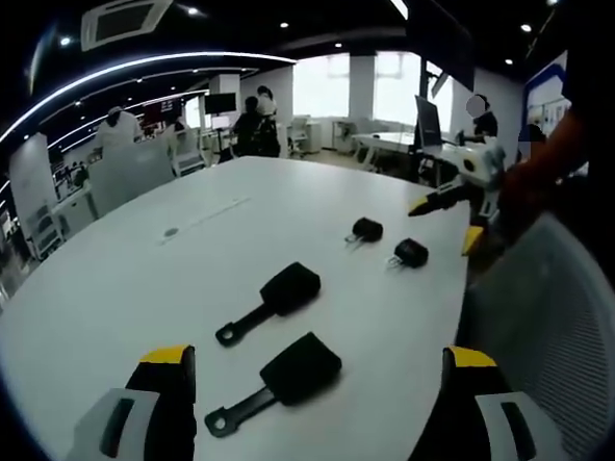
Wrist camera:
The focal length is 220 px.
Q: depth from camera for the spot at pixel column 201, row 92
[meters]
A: 4.97
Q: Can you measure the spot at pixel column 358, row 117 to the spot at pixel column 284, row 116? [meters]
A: 2.15
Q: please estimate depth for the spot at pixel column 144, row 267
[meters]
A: 0.34
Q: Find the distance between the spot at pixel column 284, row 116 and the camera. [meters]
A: 5.39
